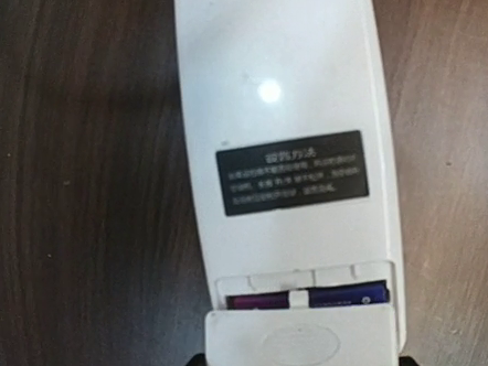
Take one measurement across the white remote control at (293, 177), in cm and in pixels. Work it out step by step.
True size ≈ 5.2 cm
Opposite edges: (192, 186), (396, 169)
Size in the image = √((396 - 192)² + (186 - 169)²) = 205 px
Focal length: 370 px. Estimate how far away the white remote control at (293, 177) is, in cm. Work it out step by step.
Depth = focal length · true size / size in the image = 370 · 5.2 / 205 = 9.4 cm
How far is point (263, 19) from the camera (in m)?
0.088
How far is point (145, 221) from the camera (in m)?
0.113
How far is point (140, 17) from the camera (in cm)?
10.7
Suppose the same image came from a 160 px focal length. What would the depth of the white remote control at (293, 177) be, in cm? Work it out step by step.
Depth = focal length · true size / size in the image = 160 · 5.2 / 205 = 4.1 cm
